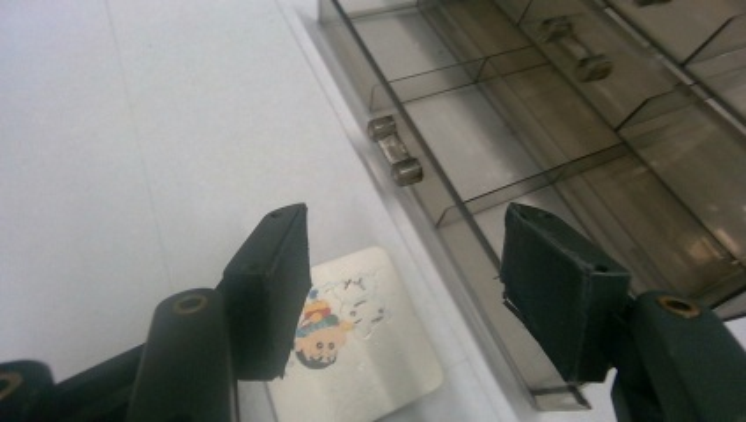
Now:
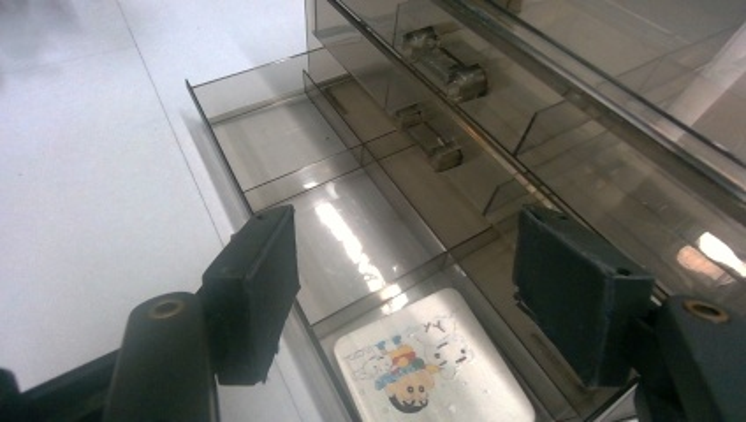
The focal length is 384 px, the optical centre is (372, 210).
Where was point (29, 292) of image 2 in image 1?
[174, 151]
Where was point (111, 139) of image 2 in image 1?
[231, 24]
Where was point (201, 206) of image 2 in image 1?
[323, 97]
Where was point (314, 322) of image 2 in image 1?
[439, 211]
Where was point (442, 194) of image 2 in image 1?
[569, 110]
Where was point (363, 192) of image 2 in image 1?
[475, 107]
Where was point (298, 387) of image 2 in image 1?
[425, 264]
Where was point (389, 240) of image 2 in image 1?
[501, 152]
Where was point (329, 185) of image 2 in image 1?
[443, 96]
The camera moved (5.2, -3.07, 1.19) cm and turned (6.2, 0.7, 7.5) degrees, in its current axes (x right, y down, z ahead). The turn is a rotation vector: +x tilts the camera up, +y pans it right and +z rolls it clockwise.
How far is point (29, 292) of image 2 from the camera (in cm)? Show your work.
Same point in image 1: (174, 151)
Lens distortion: small
Without the rotation = (174, 151) rotated by (-6.2, -0.7, -7.5) degrees = (166, 219)
Disparity in x = 166 - 29 = 137 px
Pixels from centre = 166 - 372 = -206 px
Depth = (focal length * move right - pixels from centre * move ahead) / disparity = (384 * 5.2 - (-206) * 1.19) / 137 = (1996.8 - (-245.14)) / 137 = 2241.94 / 137 = 16.4 cm
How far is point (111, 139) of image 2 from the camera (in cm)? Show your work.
Same point in image 1: (231, 24)
Lens distortion: small
Without the rotation = (231, 24) rotated by (-6.2, -0.7, -7.5) degrees = (212, 91)
Disparity in x = 212 - 111 = 101 px
Pixels from centre = 212 - 372 = -160 px
Depth = (focal length * move right - pixels from centre * move ahead) / disparity = (384 * 5.2 - (-160) * 1.19) / 101 = (1996.8 - (-190.4)) / 101 = 2187.2 / 101 = 21.7 cm
